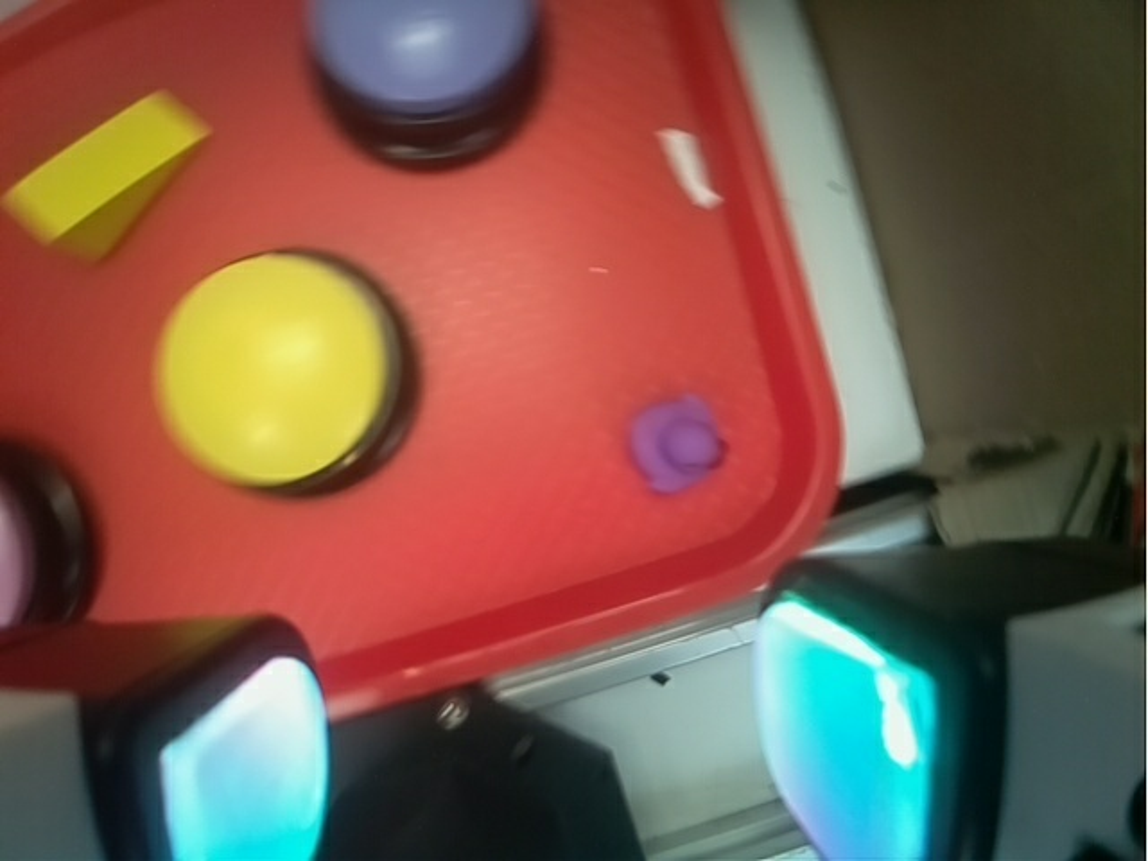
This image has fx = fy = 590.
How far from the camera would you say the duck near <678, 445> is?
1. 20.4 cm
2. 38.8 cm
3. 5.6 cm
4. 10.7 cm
1
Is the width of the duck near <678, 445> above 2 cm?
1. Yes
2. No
1
